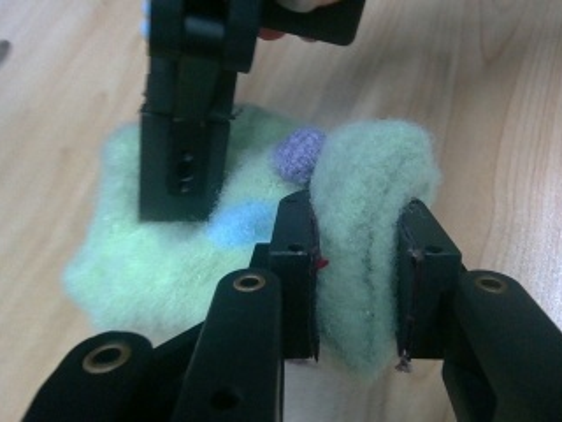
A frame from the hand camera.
Distance from the pale green fuzzy sock seen at (204, 229) to pixel (418, 104), in millimeters? Leave out the unit.
Answer: 104
Work out how far pixel (199, 303) is from the camera's viewpoint. In millimeters, please. Leave out the unit.
Answer: 94
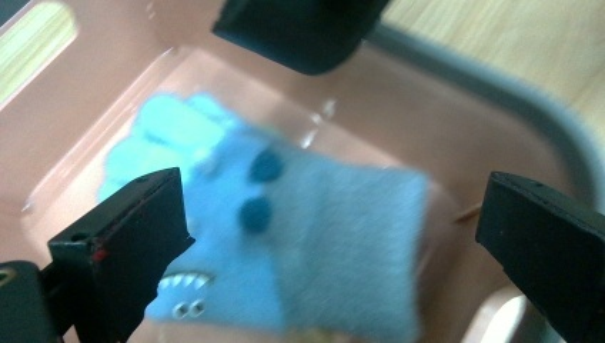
Distance from the pink bin seen at (398, 113) to pixel (137, 317), in millimeters? Leave out the unit.
Answer: 131
Work out how far the pink bin seen at (398, 113) is from the camera's viewpoint. In millimeters, please. Leave out the unit.
Answer: 149
